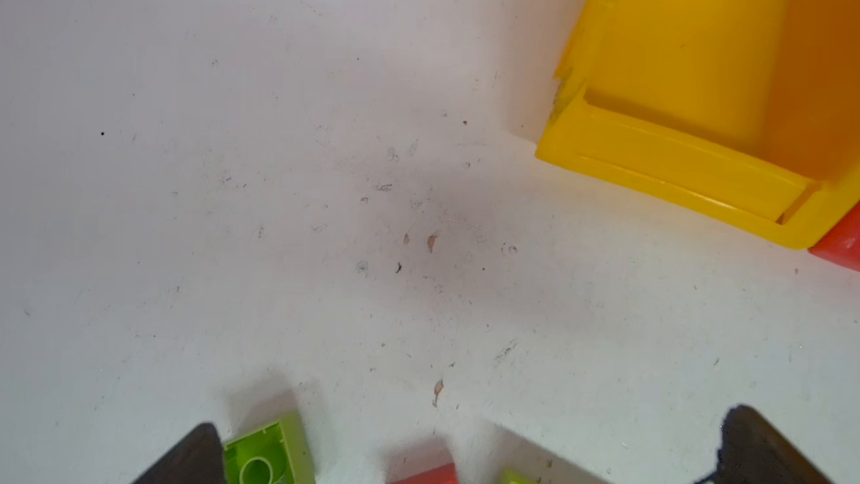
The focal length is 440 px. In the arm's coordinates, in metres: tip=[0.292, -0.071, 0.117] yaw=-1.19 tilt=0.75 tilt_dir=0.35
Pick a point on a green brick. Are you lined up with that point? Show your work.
Green brick: at (270, 477)
Spot straight below the gripper: (424, 392)
Offset right in the image ≈ -0.030 m
Offset up in the image ≈ -0.001 m
Image right, in the arm's axes = (cos(yaw), sin(yaw)) = (cos(-1.19), sin(-1.19)) = (0.372, -0.928)
Image up, in the arm's axes = (-sin(yaw), cos(yaw)) = (0.928, 0.372)
Move = offset right × image right + offset up × image up = -0.030 × (0.372, -0.928) + (-0.001) × (0.928, 0.372) = (-0.012, 0.027) m
Goal = tip + move = (0.292, -0.071) + (-0.012, 0.027) = (0.280, -0.044) m
Length of the move = √((-0.012)² + 0.027²) = 0.030 m
Lined up (within 0.02 m)? 0.030 ≥ 0.02, so no
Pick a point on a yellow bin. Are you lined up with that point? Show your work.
Yellow bin: at (755, 73)
Spot straight below the gripper: (424, 392)
Offset right in the image ≈ 0.175 m
Offset up in the image ≈ 0.146 m
Image right, in the arm's axes = (cos(yaw), sin(yaw)) = (cos(-1.19), sin(-1.19)) = (0.372, -0.928)
Image up, in the arm's axes = (-sin(yaw), cos(yaw)) = (0.928, 0.372)
Move = offset right × image right + offset up × image up = 0.175 × (0.372, -0.928) + 0.146 × (0.928, 0.372) = (0.201, -0.108) m
Goal = tip + move = (0.292, -0.071) + (0.201, -0.108) = (0.493, -0.179) m
Length of the move = √(0.201² + (-0.108)²) = 0.228 m
Lined up (within 0.02 m)? 0.228 ≥ 0.02, so no
